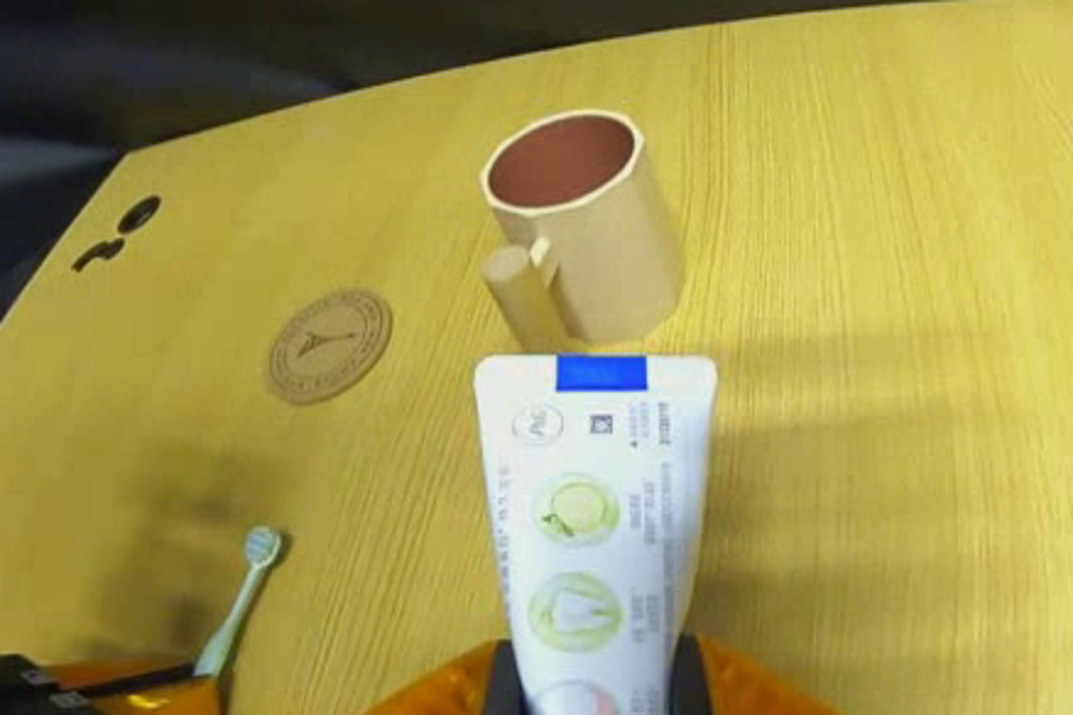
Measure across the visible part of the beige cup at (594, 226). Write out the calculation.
Actual size ≈ 7.8 cm
Edges: (508, 239), (670, 216)
Size in pixels = √((670 - 508)² + (239 - 216)²) = 164 px
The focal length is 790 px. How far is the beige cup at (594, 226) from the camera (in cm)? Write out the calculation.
Depth = focal length × actual size / size in pixels = 790 × 7.8 / 164 = 37.6 cm
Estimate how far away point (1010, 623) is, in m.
0.240
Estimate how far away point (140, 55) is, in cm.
63.1
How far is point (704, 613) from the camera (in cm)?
28.4
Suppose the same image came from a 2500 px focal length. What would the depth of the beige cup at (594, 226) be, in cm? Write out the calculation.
Depth = focal length × actual size / size in pixels = 2500 × 7.8 / 164 = 118.9 cm
